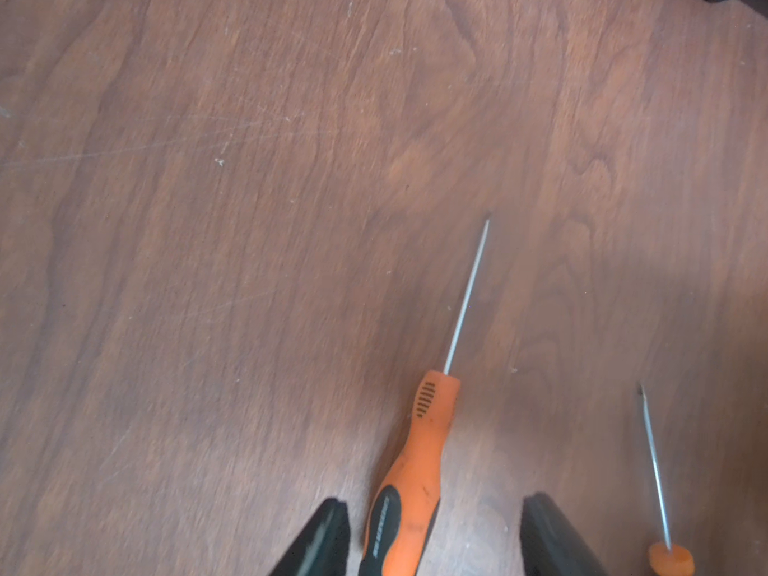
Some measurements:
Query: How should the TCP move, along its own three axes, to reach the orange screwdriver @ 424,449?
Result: 0.006 m to the left; 0.031 m down; 0.045 m forward
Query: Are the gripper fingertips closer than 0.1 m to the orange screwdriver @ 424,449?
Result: Yep
